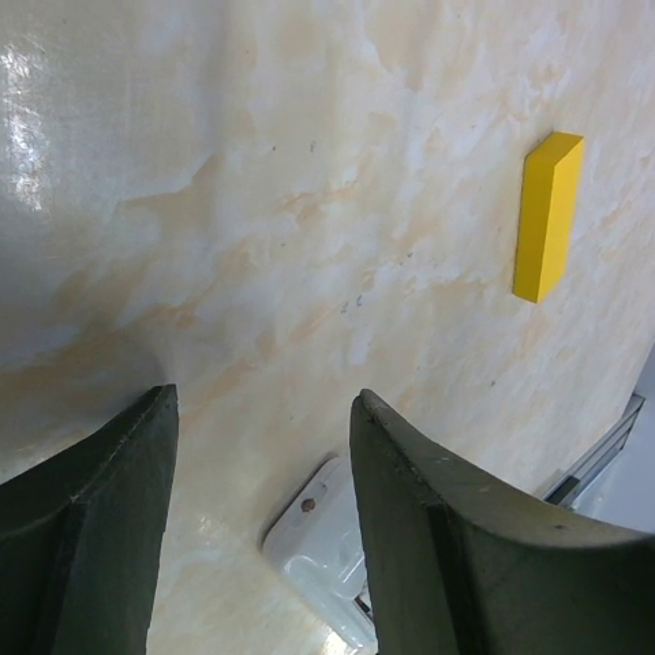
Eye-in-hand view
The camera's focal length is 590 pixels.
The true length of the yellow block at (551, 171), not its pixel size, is 77 mm.
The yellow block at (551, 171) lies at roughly 239 mm from the camera.
